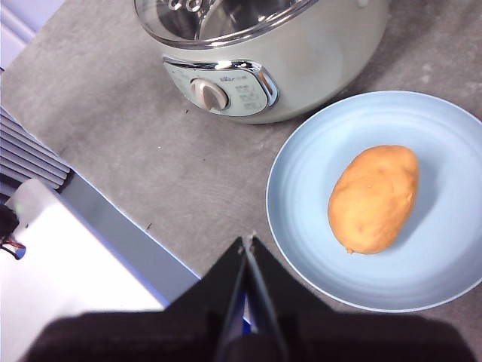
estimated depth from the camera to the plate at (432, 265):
273 millimetres
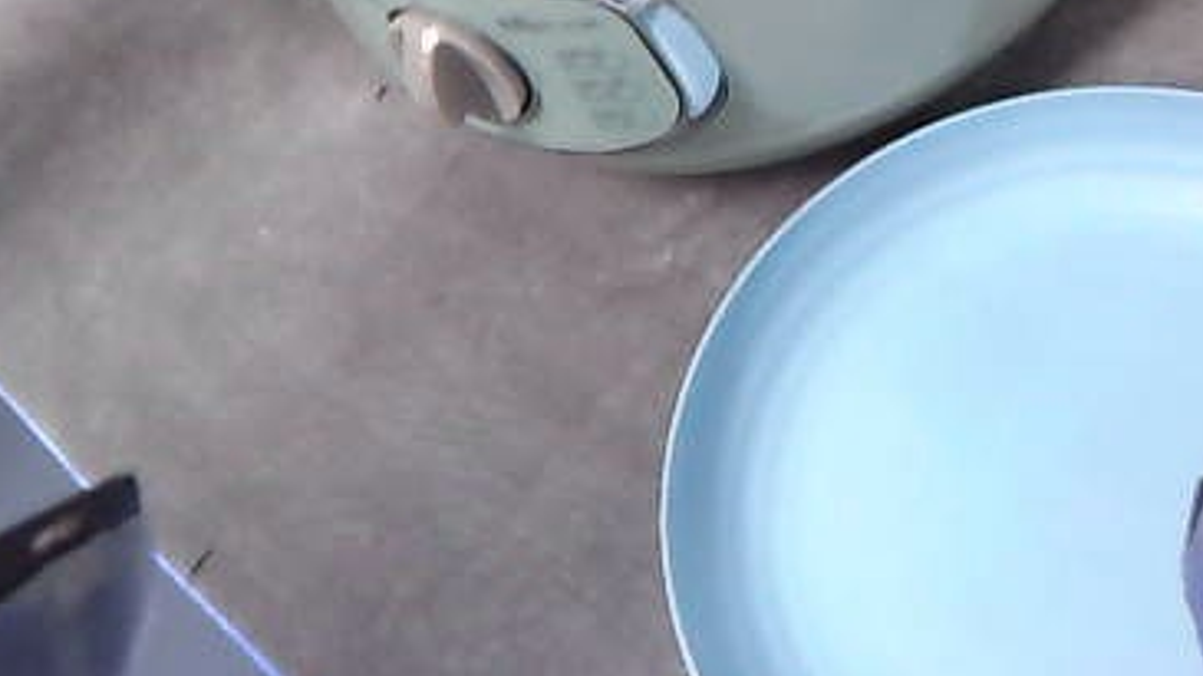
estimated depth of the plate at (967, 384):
373 millimetres
